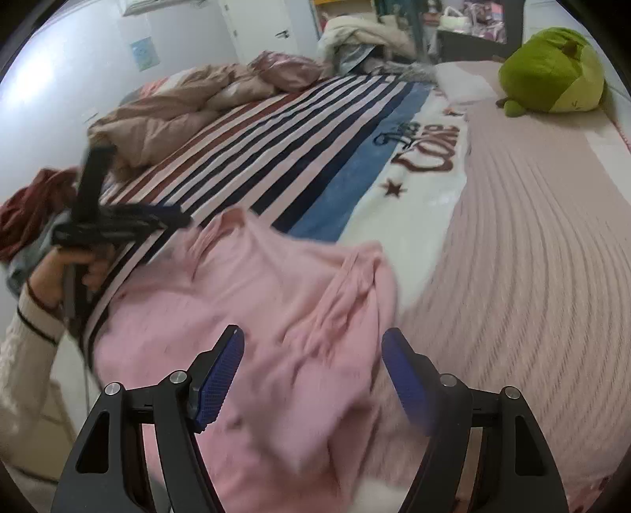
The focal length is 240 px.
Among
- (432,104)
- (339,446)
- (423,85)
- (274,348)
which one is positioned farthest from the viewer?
(423,85)

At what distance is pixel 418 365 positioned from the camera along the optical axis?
7.8 centimetres

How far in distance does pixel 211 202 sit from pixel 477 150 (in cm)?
44.1

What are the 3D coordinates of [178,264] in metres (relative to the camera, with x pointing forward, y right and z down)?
(0.287, -0.176, -0.003)

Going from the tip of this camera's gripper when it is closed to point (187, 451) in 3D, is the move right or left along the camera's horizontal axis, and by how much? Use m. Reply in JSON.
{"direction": "left", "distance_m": 0.032}

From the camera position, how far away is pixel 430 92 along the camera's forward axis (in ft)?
1.937

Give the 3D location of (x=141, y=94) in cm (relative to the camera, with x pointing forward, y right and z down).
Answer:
(78.2, -88.8, -89.8)

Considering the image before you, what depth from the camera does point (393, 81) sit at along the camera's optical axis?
74.5cm

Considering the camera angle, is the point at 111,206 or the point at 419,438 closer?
the point at 419,438

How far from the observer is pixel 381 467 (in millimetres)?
112

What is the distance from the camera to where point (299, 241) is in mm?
261

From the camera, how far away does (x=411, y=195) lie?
0.955 ft

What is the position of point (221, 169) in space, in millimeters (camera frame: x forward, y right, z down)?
(472, -194, -210)

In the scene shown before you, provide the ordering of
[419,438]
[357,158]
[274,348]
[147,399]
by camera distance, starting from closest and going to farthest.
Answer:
[147,399]
[419,438]
[274,348]
[357,158]

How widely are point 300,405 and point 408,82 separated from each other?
3.556ft

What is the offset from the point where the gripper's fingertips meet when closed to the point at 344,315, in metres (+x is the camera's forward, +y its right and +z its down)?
(0.068, 0.026, 0.004)

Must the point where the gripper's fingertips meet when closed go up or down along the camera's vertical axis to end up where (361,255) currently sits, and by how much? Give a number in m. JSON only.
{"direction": "up", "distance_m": 0.047}

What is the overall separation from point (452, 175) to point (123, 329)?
51.6cm

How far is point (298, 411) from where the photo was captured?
15.1 cm

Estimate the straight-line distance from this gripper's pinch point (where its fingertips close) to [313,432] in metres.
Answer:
0.076

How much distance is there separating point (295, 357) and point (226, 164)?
463 mm

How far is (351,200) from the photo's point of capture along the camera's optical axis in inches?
12.18

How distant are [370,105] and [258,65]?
1.869 ft

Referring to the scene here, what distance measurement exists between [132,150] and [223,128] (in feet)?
1.059

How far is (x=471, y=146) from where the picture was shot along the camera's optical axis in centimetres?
28.9

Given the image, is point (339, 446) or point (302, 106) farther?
point (302, 106)

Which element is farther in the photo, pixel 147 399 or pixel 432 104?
pixel 432 104
